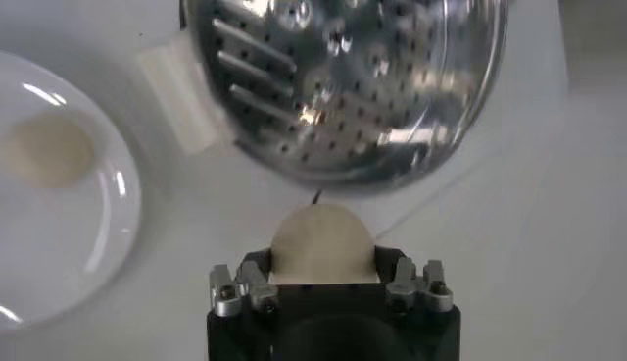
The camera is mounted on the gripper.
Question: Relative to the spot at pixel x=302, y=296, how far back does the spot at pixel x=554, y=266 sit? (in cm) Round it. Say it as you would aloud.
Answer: forty-one centimetres

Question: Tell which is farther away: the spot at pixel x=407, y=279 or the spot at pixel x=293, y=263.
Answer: the spot at pixel x=293, y=263

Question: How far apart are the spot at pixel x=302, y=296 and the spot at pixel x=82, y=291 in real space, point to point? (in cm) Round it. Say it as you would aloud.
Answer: forty-two centimetres

